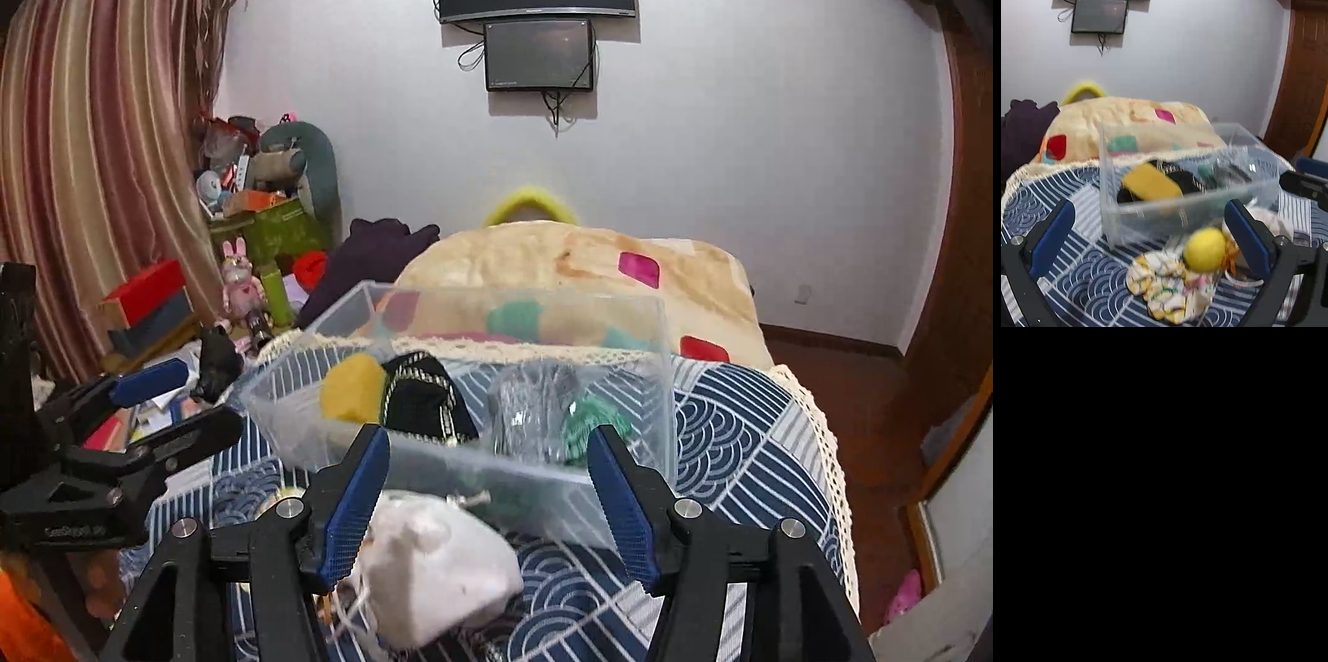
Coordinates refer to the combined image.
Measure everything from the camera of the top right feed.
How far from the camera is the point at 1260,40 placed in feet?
5.043

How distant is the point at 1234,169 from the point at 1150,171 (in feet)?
0.370

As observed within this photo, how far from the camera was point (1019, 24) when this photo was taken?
0.776 meters

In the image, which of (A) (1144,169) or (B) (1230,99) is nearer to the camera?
(A) (1144,169)

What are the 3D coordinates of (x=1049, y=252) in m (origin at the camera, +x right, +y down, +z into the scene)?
(-0.053, 0.043, 0.069)

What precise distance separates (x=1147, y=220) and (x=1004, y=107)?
5.489ft

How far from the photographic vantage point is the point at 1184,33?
1295mm

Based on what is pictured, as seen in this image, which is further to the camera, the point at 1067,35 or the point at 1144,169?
the point at 1067,35

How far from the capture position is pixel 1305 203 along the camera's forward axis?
267mm

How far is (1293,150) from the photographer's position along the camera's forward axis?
5.959ft

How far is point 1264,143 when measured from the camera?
226.9cm

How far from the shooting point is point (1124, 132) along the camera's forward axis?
285 mm

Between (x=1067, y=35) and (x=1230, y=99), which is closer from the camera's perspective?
(x=1067, y=35)

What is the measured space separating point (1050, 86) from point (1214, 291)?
61.76 inches

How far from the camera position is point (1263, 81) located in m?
1.858

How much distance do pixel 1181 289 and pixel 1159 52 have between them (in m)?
1.562

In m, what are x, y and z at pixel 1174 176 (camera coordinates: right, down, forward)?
(0.014, 0.016, 0.241)
